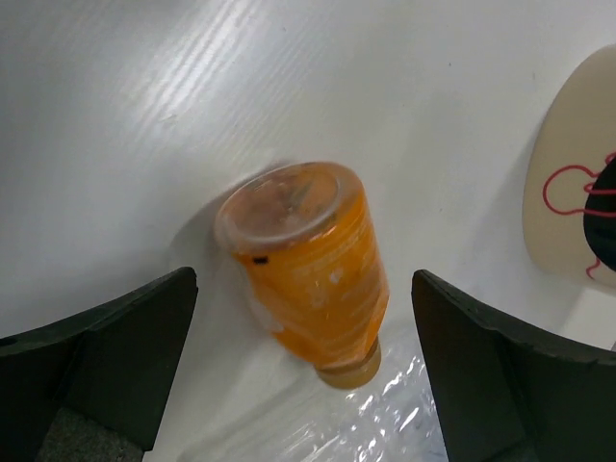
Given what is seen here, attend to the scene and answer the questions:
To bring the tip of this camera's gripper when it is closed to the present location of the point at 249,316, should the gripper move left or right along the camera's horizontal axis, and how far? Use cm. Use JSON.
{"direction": "left", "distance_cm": 3.0}

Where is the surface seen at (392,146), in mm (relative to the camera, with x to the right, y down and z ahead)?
(44, -48, 221)

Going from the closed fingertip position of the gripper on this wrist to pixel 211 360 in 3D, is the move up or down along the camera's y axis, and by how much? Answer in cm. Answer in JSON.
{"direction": "down", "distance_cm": 5.0}

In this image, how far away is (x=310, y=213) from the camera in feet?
0.481

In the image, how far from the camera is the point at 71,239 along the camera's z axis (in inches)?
5.93

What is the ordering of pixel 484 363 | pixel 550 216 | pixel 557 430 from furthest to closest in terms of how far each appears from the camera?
pixel 550 216, pixel 484 363, pixel 557 430

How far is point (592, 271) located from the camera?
0.936 ft

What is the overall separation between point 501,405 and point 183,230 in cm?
14.2

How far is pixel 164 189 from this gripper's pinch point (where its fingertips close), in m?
0.072

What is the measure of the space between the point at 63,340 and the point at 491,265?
29.8 centimetres

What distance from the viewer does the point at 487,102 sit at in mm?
253

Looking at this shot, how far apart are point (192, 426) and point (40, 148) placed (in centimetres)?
15.4

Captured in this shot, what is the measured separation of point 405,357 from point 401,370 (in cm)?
1.0

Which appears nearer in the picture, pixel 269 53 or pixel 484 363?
pixel 484 363

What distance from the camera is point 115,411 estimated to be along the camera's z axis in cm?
9.1

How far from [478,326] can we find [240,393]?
0.536ft

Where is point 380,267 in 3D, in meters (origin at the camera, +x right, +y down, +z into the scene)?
(0.029, 0.018, 0.171)

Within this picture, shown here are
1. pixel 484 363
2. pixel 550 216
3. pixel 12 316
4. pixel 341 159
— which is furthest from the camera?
pixel 550 216

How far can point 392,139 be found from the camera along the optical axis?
0.721 ft

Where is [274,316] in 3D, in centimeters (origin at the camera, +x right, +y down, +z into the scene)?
(-1.8, 3.8, 16.4)

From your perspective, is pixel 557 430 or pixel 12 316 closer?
pixel 557 430

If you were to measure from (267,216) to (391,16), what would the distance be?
0.130m

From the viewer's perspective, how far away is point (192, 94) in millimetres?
159

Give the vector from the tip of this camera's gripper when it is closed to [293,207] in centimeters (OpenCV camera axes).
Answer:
(-0.4, -2.8, 0.4)

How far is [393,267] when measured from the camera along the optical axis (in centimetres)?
24.7

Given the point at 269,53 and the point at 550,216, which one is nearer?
the point at 269,53

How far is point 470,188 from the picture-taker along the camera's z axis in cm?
26.6
